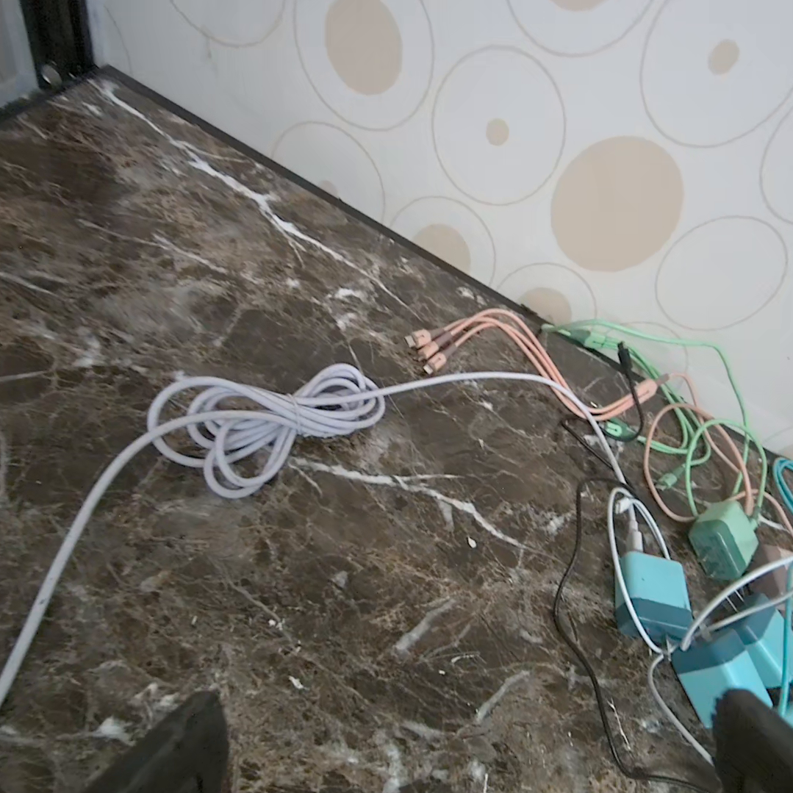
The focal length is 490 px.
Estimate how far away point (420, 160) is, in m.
0.41
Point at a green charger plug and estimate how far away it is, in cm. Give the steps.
Location: (721, 530)
Edge pixels: (697, 559), (752, 523)
Size in pixels = sqrt((752 - 697)^2 + (559 - 523)^2) = 66 px
Actual size ≈ 5.2 cm
Depth = focal length * actual size / size in pixels = 490 * 5.2 / 66 = 38.6 cm
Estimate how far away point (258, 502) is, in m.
0.26
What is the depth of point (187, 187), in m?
0.34
